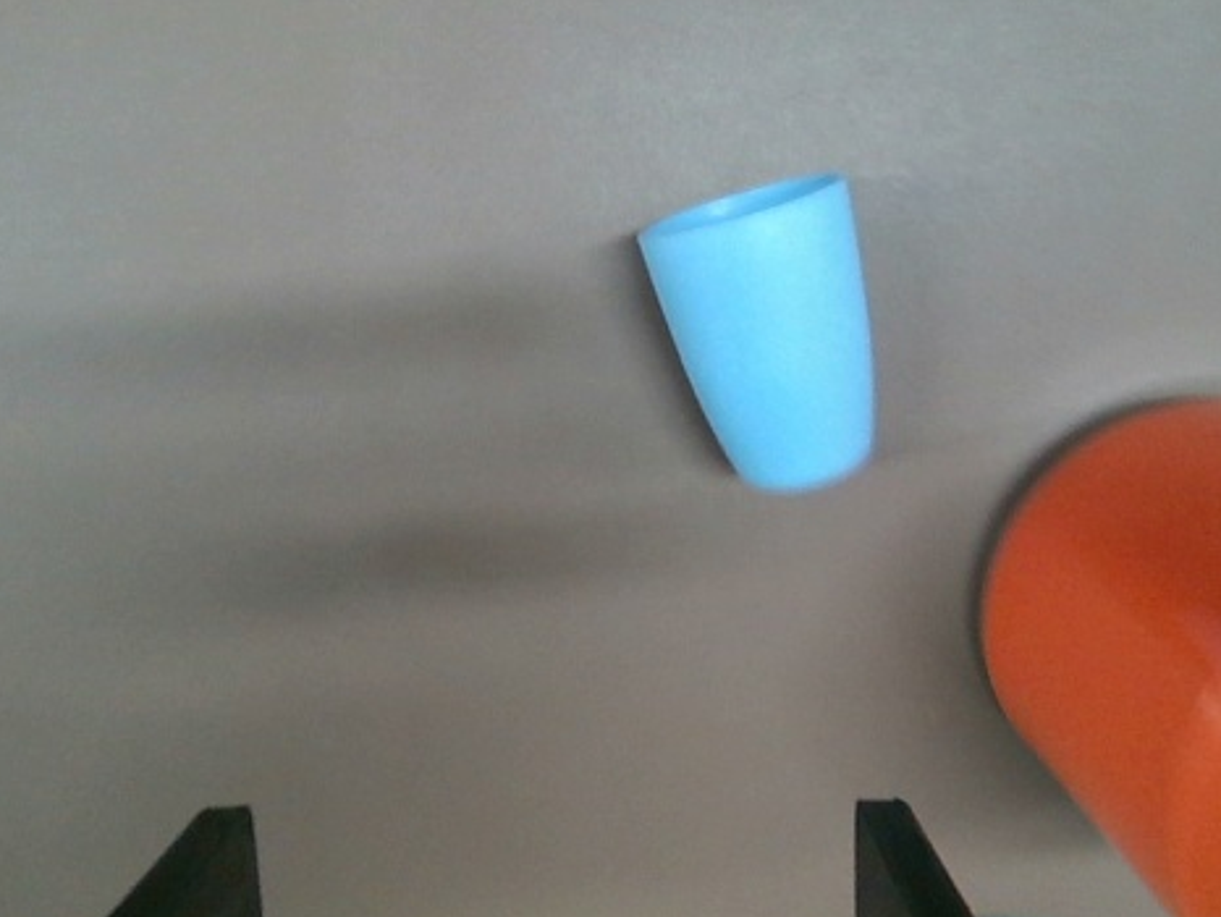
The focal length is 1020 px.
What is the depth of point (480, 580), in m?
0.441
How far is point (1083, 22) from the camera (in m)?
0.388
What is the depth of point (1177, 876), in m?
0.287
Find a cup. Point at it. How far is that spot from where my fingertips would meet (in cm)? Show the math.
Where the fingertips would meet: at (558, 818), depth ≈ 16.4 cm
Cup: at (755, 273), depth ≈ 34.7 cm
Ahead = object depth - fingertip depth = 34.7 - 16.4 = 18.3 cm
Right of the fingertips ≈ 5.6 cm
Down from the fingertips ≈ -12.0 cm
Straight-line distance = √(ahead² + right² + down²) = √(18.3² + 5.6² + (-12.0)²) = 22.6 cm
